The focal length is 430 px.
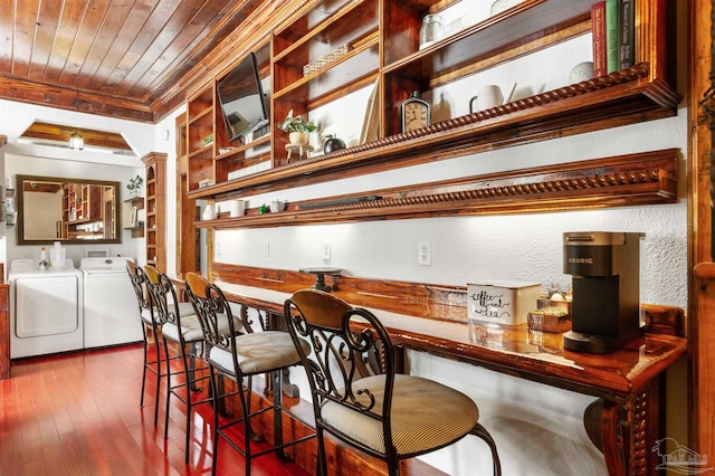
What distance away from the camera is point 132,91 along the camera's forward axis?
181 inches

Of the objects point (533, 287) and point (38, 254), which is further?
point (38, 254)

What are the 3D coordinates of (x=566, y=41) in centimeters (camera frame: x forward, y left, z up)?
(152, -75, 70)

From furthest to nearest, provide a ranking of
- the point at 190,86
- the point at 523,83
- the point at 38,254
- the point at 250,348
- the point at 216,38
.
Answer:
1. the point at 38,254
2. the point at 190,86
3. the point at 216,38
4. the point at 250,348
5. the point at 523,83

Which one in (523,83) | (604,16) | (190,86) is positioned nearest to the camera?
(604,16)

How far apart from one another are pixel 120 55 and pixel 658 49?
3.94m

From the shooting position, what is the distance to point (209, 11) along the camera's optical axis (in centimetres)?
298

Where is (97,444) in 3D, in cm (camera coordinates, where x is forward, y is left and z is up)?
(251, 153, -122)

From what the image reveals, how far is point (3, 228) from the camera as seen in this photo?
13.6ft

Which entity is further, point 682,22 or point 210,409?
point 210,409

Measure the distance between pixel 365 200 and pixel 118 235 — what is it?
477cm

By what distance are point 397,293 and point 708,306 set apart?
48.4 inches

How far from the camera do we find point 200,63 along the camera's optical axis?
3756 mm

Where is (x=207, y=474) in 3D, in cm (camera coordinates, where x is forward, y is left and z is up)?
(220, 78, -122)

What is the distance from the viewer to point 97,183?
18.1ft

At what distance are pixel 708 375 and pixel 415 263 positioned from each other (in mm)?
1144

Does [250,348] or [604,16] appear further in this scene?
[250,348]

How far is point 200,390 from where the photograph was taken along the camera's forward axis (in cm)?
333

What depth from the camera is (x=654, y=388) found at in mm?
1245

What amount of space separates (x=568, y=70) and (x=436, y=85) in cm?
62

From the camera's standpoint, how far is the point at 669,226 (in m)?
1.27

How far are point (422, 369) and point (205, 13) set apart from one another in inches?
110

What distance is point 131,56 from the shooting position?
12.1ft
